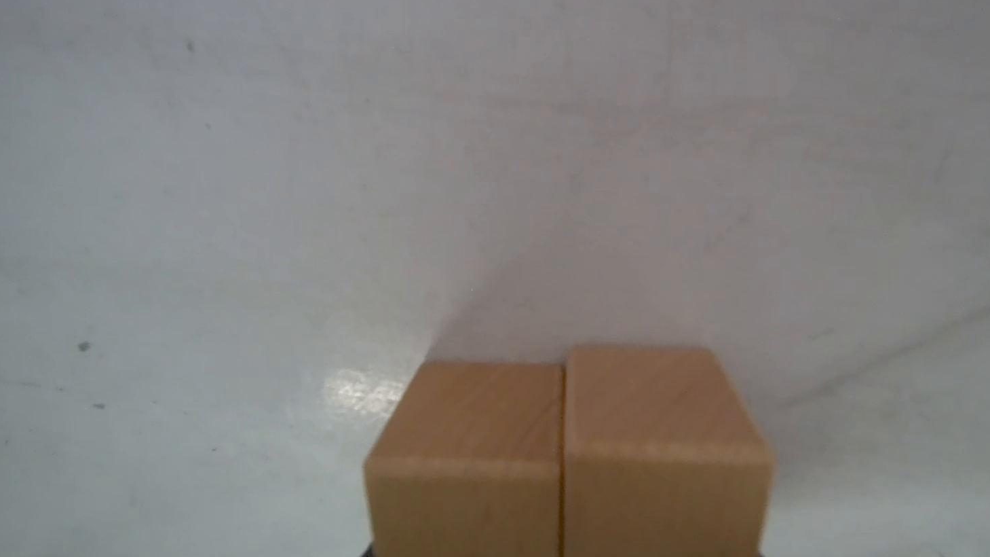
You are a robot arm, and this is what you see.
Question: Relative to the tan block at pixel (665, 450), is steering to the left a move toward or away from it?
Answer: away from

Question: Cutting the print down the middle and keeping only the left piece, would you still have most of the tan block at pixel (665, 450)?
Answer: no

